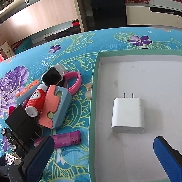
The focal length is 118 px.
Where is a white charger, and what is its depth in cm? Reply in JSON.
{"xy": [127, 115], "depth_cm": 14.3}
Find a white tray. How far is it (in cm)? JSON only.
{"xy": [93, 94], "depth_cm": 17.2}
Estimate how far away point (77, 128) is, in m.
0.175
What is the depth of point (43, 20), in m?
0.992
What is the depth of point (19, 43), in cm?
112.7
